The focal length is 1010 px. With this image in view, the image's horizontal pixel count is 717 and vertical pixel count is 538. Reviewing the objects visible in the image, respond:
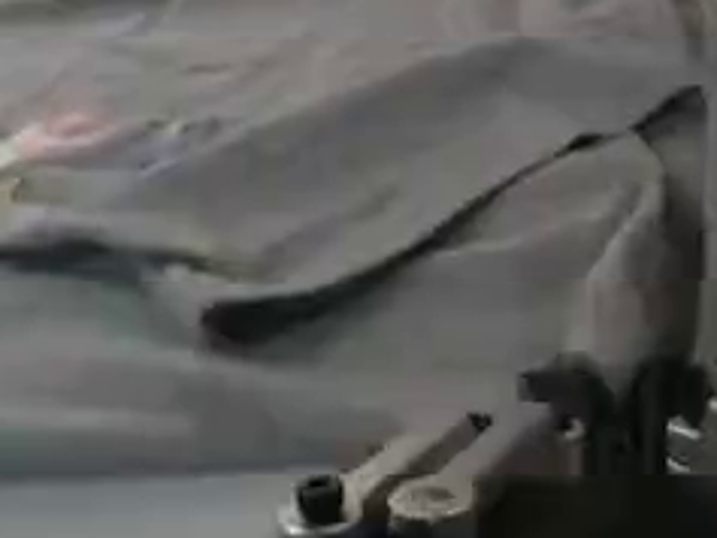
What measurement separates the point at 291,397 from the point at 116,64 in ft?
0.851

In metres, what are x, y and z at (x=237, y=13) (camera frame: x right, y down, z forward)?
(-0.055, -0.120, 0.488)

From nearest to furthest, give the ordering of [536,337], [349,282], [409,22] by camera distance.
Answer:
1. [536,337]
2. [349,282]
3. [409,22]

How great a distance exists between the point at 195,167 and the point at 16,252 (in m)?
0.058

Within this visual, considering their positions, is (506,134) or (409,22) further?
(409,22)

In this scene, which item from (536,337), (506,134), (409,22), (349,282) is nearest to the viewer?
(536,337)

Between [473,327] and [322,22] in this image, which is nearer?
[473,327]

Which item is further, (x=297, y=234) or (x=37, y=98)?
(x=37, y=98)

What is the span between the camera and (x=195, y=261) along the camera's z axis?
1.003 feet

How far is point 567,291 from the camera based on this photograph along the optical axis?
261mm

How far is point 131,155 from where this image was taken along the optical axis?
377 mm

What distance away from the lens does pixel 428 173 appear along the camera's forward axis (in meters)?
0.318

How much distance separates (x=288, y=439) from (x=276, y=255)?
73 millimetres

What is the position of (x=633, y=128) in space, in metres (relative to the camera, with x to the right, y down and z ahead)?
(0.088, -0.045, 0.311)

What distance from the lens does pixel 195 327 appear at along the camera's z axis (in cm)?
28.5

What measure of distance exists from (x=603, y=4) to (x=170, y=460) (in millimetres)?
246

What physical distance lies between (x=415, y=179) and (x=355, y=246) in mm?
34

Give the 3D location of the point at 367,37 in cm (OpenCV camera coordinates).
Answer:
(0.4, -9.7, 42.5)

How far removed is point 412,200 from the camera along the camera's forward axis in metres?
0.307

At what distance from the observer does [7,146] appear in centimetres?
41.3

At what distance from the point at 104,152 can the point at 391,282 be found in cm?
15.0

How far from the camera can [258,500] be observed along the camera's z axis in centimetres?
23.4

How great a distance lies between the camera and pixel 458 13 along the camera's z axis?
42.1 centimetres
